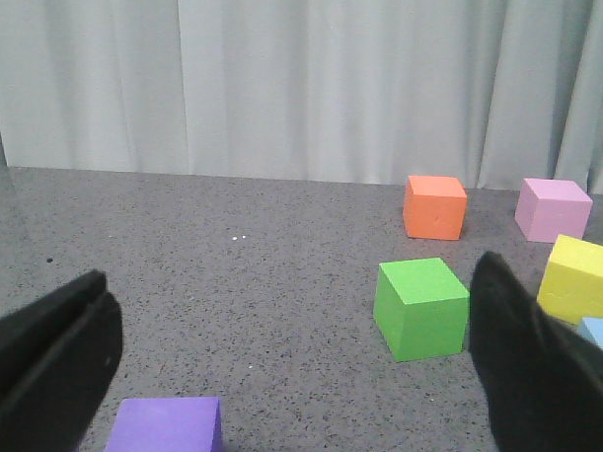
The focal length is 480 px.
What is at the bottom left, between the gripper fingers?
A purple block
Estimate the distance from the camera to the green cube @ 421,308. Tell me briefly.
Roughly 395 mm from the viewpoint.
Give the depth of the purple cube @ 166,430 relative to the camera. Answer in a sentence.
It's 289 mm away.
Which object lies further away from the lens, point 37,436 or point 171,254? Tell me briefly.
Point 171,254.
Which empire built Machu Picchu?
The Inca Empire
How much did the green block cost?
Can't tell from the photo
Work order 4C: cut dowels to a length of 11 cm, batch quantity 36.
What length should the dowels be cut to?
The dowels should be cut to 11 cm.
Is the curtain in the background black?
No, the curtain is white.
